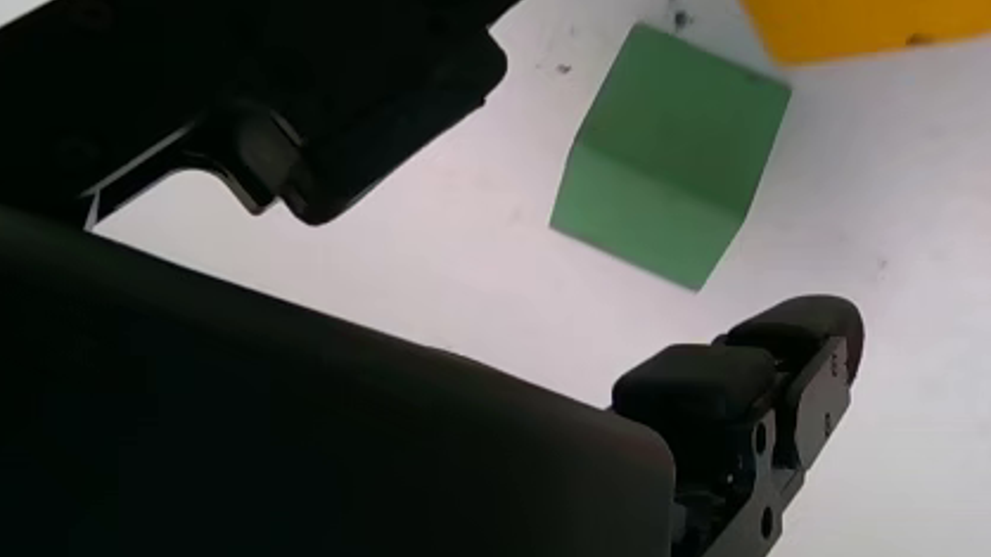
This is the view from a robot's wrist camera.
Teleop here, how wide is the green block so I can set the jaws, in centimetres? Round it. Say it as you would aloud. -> Five centimetres.
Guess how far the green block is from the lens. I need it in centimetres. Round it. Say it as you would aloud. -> Twenty-five centimetres.
